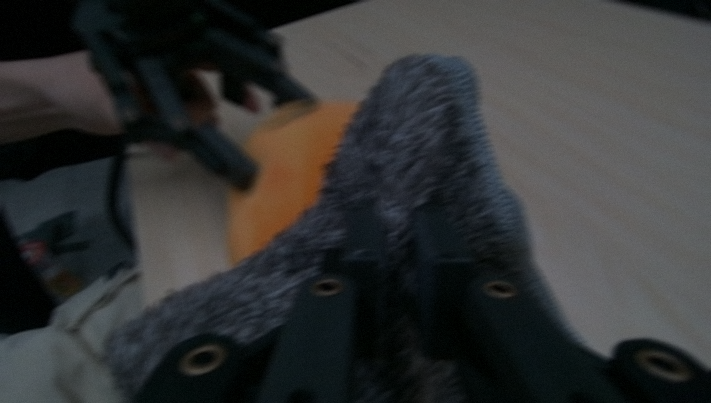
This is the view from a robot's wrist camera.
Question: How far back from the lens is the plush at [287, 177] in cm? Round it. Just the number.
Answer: 17

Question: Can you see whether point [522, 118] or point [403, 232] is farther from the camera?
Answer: point [522, 118]

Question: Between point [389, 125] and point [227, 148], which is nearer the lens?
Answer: point [389, 125]

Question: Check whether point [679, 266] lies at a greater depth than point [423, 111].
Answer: Yes

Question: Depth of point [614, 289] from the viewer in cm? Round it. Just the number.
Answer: 20

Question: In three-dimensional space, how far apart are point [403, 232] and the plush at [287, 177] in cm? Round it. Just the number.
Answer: 9

